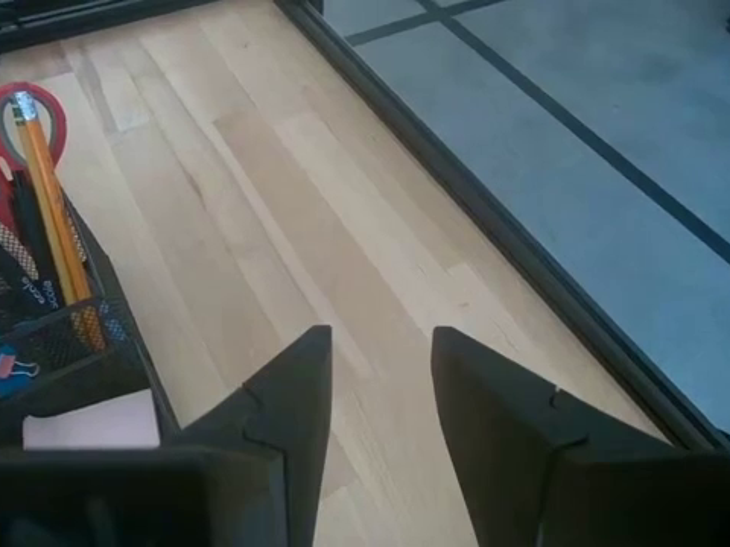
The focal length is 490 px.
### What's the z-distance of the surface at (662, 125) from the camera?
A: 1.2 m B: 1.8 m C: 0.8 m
B

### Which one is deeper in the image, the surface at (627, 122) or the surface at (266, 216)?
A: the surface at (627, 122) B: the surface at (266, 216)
A

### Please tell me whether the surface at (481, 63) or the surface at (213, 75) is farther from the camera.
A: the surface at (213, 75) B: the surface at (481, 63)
B

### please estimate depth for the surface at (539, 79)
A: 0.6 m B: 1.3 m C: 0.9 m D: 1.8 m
D

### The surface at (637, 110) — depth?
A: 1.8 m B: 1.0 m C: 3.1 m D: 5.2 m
A

